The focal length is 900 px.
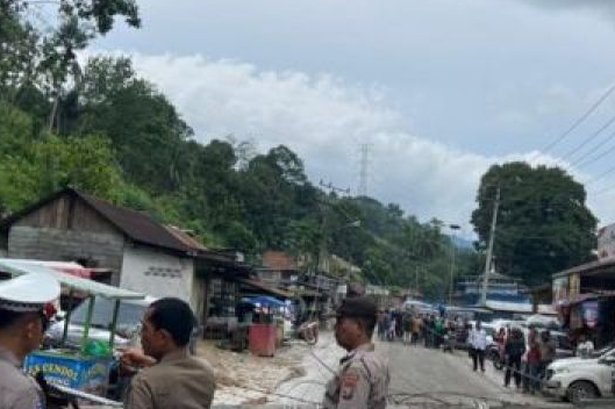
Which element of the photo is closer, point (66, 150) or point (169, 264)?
point (169, 264)

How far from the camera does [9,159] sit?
4147 centimetres

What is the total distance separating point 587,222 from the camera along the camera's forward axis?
79842 millimetres

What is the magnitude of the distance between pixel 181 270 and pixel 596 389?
49.0 feet

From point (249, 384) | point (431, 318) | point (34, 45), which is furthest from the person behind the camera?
point (431, 318)

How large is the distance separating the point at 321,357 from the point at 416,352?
621 cm

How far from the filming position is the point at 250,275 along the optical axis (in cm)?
4023

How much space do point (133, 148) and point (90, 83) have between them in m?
5.15

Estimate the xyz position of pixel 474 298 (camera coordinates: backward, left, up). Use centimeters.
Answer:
(-7936, -1463, -823)

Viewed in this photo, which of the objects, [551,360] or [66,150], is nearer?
[551,360]

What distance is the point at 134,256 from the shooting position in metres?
29.2

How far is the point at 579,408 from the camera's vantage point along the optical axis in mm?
10025

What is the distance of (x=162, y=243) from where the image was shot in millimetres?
29647

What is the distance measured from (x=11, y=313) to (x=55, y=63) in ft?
122

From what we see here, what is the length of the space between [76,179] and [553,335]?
2080cm

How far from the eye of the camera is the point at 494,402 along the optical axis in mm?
10899

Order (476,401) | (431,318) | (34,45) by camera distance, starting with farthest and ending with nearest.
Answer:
(431,318), (34,45), (476,401)

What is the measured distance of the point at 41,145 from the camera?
4188 centimetres

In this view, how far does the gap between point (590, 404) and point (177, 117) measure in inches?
2434

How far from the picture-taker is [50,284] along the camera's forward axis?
12.5 ft

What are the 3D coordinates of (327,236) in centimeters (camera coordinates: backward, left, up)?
(-7932, -170, -283)

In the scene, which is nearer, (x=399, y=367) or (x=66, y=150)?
(x=399, y=367)

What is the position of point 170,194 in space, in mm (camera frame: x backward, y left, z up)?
(-61257, 9343, 652)
